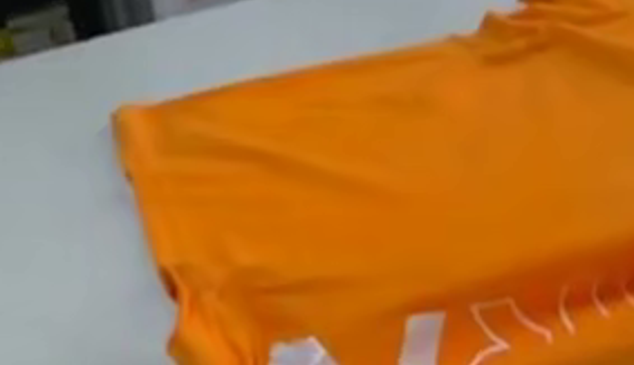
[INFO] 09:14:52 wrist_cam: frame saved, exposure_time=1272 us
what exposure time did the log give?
1272 us
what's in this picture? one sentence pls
An orange garment, apparently a T-shirt, with white printed lettering lies on a pale flat surface.
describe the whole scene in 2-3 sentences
An orange garment that looks like a T-shirt is spread out on a light grey or white surface, with some wrinkles and bunched fabric at its edges. White printing, part solid and part outlined, runs along the bottom right of the view. A dark, blurry background shows in the top left corner.
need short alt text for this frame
Orange shirt with white print laid on a pale tabletop.
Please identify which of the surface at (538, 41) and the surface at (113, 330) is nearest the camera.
the surface at (113, 330)
